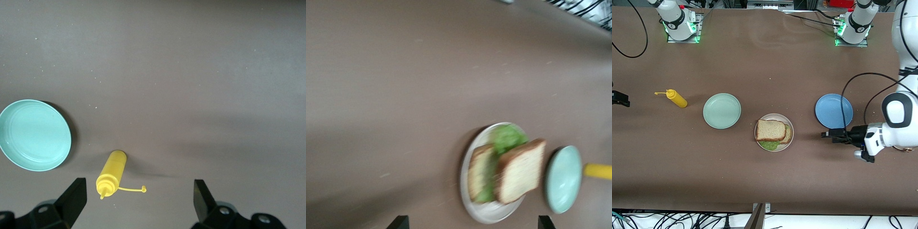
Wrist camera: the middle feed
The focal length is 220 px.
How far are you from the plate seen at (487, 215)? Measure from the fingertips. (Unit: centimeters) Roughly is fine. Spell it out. twenty-eight centimetres
